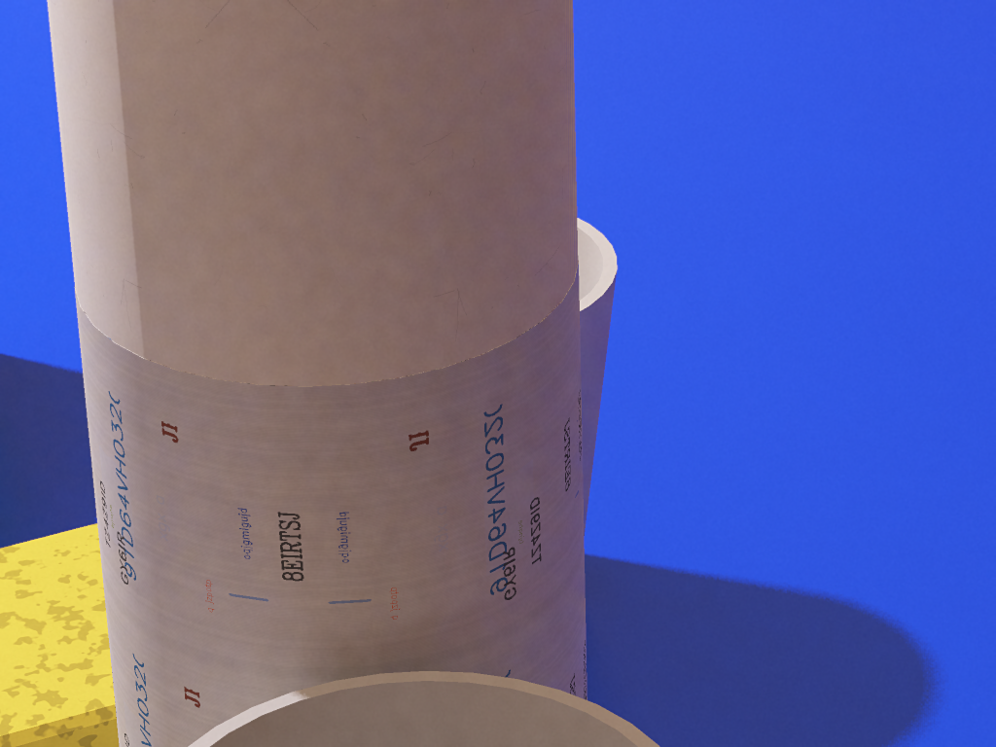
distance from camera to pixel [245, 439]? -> Pixel [245, 439] sits about 58.9 cm away.
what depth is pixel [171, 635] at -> It's about 61.8 cm away.
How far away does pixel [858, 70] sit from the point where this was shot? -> Its depth is about 106.3 cm.
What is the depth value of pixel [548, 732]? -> Depth: 59.8 cm.
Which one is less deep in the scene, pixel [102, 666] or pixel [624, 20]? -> I'd say pixel [102, 666].
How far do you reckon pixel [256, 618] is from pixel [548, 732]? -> roughly 5.4 cm
